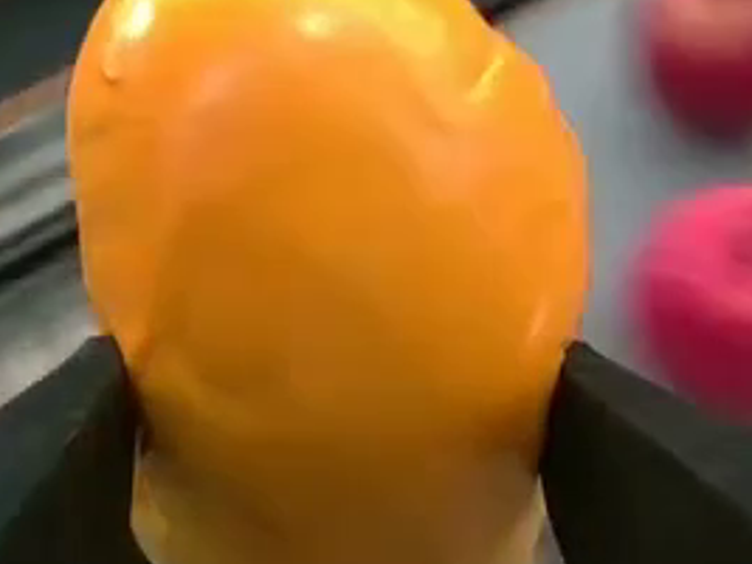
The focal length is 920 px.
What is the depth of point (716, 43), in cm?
37.5
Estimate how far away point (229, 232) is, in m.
0.09
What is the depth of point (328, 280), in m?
0.09
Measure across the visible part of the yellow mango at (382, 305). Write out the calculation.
Real span ~ 5.3 cm
Endpoints: (94, 305), (581, 305)
Span in the image = 581 - 94 = 487 px
